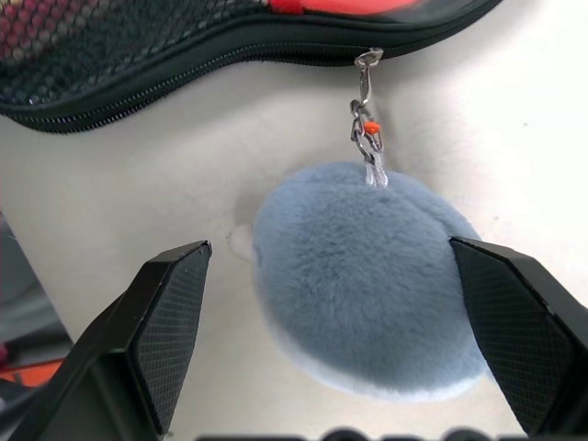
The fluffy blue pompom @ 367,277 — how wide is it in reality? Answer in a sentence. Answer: The width across the fluffy blue pompom @ 367,277 works out to 2.2 in.
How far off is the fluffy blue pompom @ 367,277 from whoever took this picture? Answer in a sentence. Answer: Measured from the camera, the fluffy blue pompom @ 367,277 is 3.7 in away.
